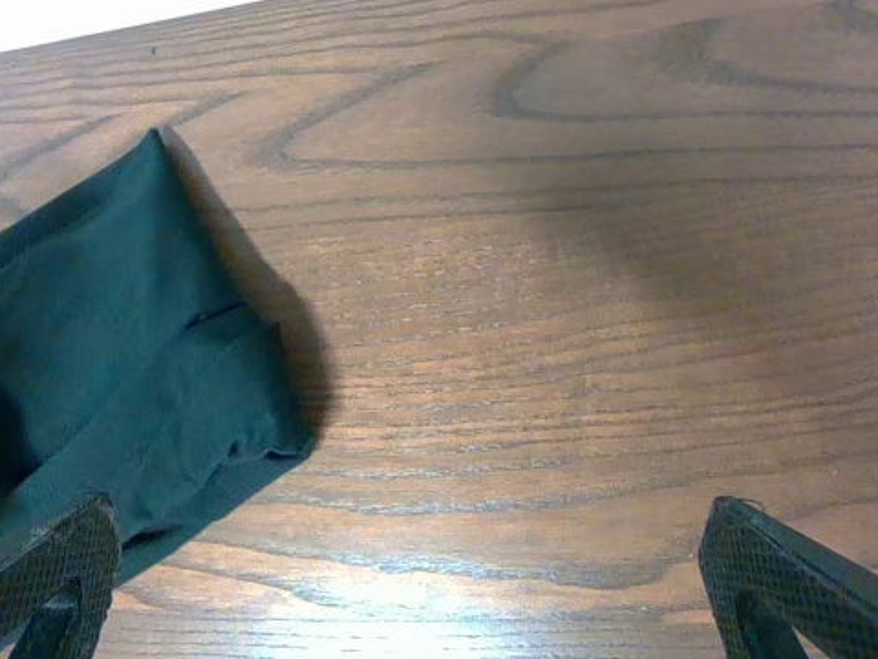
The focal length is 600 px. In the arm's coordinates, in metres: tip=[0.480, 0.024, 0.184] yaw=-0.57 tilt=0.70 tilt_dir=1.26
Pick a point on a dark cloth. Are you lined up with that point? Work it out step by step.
Dark cloth: pixel (74, 376)
Where the gripper would land, going straight down: (497, 498)
Gap right in the picture ≈ -0.229 m
Gap up in the picture ≈ 0.063 m
Picture right, in the arm's axes = (cos(yaw), sin(yaw)) = (cos(-0.57), sin(-0.57)) = (0.842, -0.540)
Picture up, in the arm's axes = (-sin(yaw), cos(yaw)) = (0.540, 0.842)
Move = gap right × picture right + gap up × picture up = -0.229 × (0.842, -0.540) + 0.063 × (0.540, 0.842) = (-0.159, 0.177) m
Target = tip + move = (0.480, 0.024) + (-0.159, 0.177) = (0.321, 0.201) m
Distance to move = √((-0.159)² + 0.177²) = 0.238 m
Lined up (within 0.02 m)? 0.238 ≥ 0.02, so no
